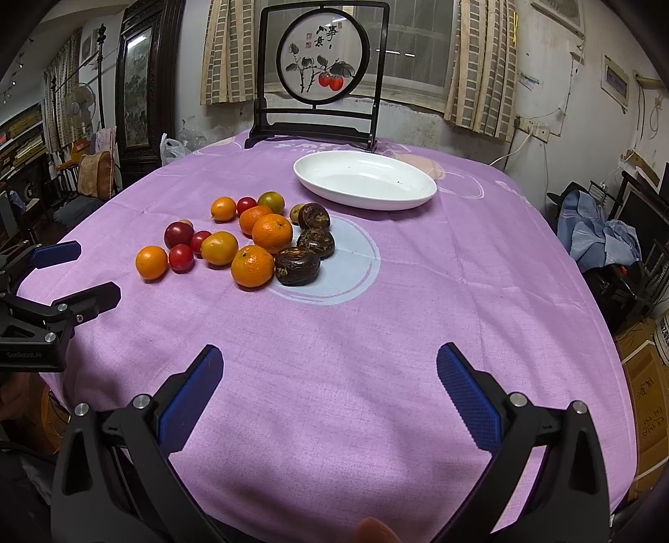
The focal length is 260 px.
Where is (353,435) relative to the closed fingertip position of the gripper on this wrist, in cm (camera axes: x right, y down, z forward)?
(1.3, 6.7, 1.1)

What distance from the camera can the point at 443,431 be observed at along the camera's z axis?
0.462 feet

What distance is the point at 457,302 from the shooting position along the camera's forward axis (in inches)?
9.48

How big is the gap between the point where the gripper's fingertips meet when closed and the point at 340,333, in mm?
80

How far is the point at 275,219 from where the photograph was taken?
10.62 inches

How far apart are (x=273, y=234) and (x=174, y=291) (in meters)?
0.120

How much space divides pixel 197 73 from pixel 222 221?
1.551 metres

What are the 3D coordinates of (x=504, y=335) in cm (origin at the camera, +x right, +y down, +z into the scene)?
(16.8, 6.1, 20.4)

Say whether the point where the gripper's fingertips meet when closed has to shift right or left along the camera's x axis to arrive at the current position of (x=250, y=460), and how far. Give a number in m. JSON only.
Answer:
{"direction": "left", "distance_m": 0.050}

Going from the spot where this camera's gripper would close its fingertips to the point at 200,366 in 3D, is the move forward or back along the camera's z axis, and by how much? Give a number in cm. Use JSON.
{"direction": "back", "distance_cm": 4.3}

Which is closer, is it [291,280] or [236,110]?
[291,280]

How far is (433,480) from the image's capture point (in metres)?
0.112

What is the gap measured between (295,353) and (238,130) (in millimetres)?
1507

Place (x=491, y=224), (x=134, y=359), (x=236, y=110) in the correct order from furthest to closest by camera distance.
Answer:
1. (x=236, y=110)
2. (x=491, y=224)
3. (x=134, y=359)

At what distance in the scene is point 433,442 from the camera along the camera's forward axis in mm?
135

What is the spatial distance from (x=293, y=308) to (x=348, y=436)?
0.394 ft

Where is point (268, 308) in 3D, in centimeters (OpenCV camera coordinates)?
(-5.6, 3.2, 22.3)

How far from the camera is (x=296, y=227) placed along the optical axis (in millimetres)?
333

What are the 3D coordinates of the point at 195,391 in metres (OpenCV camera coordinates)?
(-0.050, 0.044, 0.078)

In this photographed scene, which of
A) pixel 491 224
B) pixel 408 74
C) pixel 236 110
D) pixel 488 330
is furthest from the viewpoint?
pixel 236 110

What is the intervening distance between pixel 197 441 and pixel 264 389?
62mm

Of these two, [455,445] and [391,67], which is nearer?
[455,445]

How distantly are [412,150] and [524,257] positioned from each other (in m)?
0.482

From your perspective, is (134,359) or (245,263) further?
(245,263)

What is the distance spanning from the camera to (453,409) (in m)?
0.154

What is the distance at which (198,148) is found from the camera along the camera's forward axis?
1.348 metres

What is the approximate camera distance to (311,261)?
0.808ft
